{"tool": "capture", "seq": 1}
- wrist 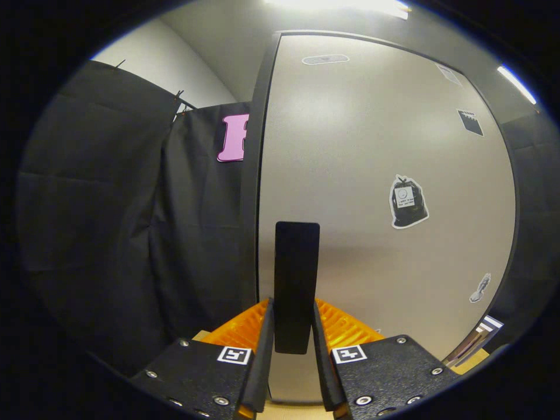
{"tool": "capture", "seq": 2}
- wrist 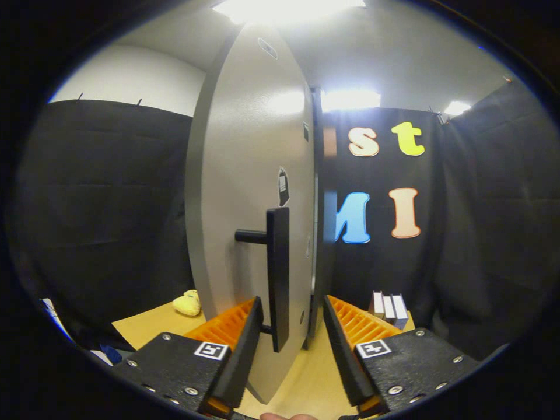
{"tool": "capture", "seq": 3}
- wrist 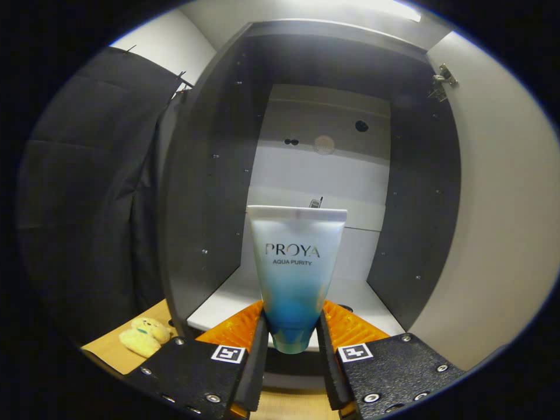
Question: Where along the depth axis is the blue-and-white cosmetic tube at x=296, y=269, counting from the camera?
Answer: 8.6 cm.

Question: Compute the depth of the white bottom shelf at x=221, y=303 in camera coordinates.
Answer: 28.4 cm.

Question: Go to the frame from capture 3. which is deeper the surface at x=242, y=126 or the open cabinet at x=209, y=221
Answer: The surface at x=242, y=126.

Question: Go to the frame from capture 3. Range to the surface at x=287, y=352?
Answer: 10.9 cm.

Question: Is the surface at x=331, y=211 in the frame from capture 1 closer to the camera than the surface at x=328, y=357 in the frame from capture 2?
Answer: Yes.

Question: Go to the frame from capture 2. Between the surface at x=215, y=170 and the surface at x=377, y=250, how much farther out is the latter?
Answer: 75.0 cm.

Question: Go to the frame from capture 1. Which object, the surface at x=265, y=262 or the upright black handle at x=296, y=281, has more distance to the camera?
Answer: The surface at x=265, y=262.

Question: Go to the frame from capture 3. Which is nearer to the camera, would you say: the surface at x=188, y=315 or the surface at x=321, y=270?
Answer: The surface at x=321, y=270.

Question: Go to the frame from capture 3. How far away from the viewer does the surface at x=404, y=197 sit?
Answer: 32.8 cm.

